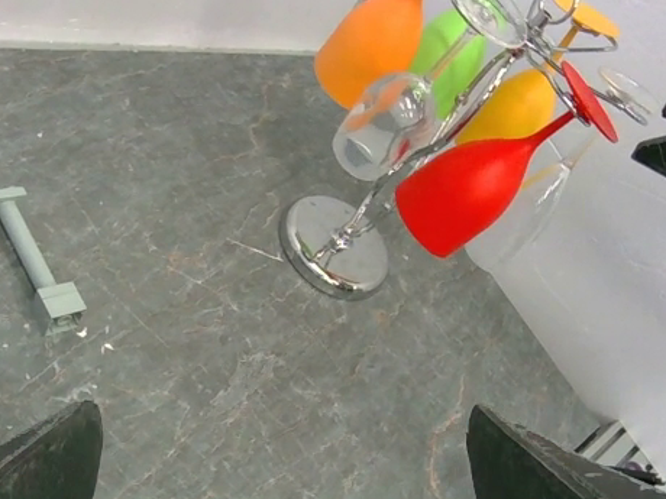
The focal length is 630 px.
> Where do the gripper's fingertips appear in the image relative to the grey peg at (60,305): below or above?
Below.
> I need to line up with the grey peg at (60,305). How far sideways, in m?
Left: 0.189 meters.
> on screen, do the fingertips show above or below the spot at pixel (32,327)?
Below.
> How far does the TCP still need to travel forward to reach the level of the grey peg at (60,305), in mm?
268 millimeters.
